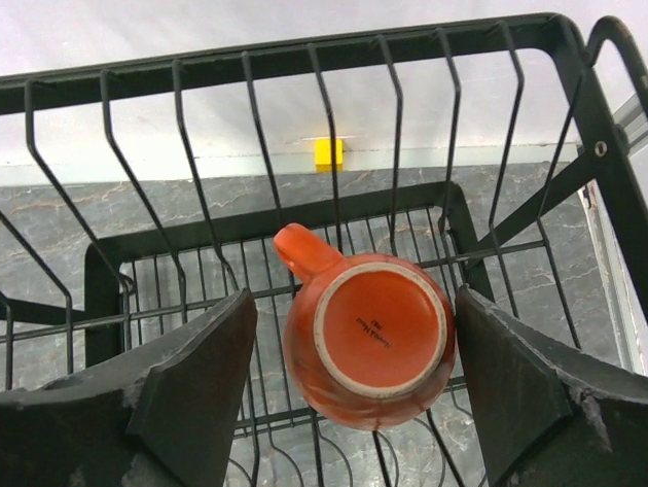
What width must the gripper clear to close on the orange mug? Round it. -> 5 cm
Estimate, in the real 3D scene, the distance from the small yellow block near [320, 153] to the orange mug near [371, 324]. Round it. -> 31 cm
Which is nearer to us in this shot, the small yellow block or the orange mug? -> the orange mug
